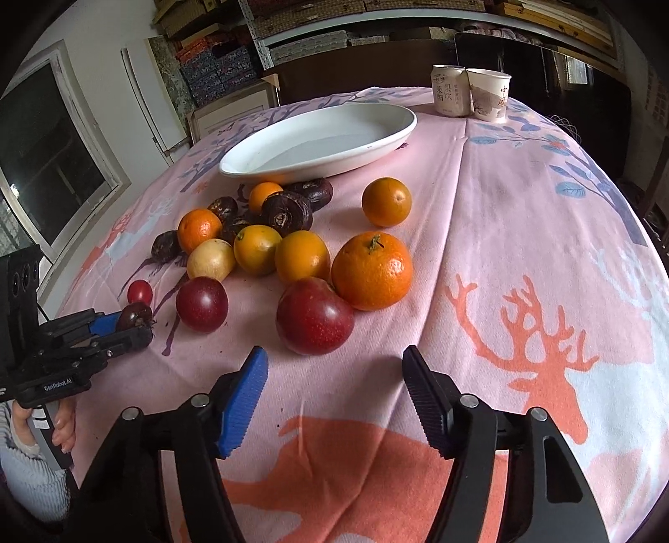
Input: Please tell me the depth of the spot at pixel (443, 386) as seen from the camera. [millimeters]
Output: 82 millimeters.
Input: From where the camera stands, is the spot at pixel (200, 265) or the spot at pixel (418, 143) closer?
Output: The spot at pixel (200, 265).
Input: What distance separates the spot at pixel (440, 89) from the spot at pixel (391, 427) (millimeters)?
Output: 443 millimeters.
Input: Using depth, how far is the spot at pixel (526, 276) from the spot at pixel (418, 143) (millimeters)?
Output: 219 millimeters.
